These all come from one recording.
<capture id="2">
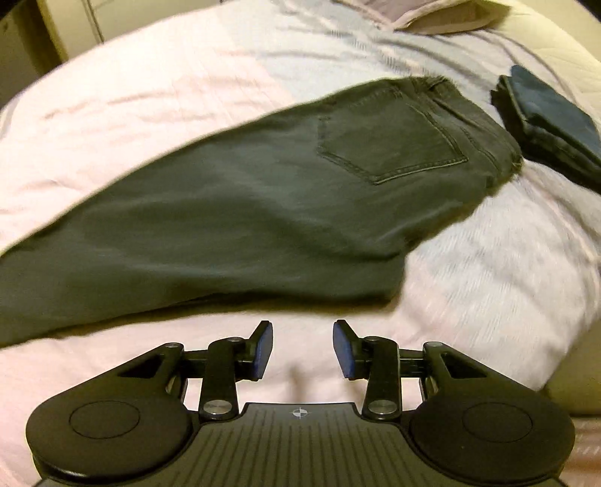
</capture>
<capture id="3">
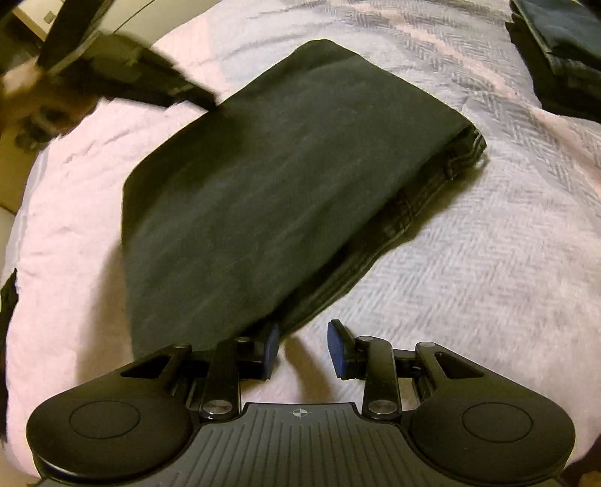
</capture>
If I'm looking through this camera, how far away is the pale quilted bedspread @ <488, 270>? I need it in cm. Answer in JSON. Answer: {"value_cm": 12.3}
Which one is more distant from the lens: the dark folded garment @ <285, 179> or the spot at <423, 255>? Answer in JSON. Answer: {"value": "dark folded garment @ <285, 179>"}
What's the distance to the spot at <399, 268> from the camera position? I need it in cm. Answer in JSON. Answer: {"value_cm": 14.7}
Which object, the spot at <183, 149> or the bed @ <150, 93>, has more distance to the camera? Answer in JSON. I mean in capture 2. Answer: {"value": "bed @ <150, 93>"}
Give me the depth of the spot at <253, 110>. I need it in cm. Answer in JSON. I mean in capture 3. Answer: {"value_cm": 21.9}
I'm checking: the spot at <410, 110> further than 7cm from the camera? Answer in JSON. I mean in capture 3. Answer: {"value": true}
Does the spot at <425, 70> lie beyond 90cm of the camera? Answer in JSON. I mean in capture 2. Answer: {"value": false}
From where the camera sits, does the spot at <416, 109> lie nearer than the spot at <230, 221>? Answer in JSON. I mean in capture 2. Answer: {"value": false}
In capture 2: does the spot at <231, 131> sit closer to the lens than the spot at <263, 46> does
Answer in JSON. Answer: {"value": true}
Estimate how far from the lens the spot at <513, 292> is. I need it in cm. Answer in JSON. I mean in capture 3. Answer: {"value_cm": 11.3}
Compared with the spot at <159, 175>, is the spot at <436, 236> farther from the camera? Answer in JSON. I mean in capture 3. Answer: {"value": false}
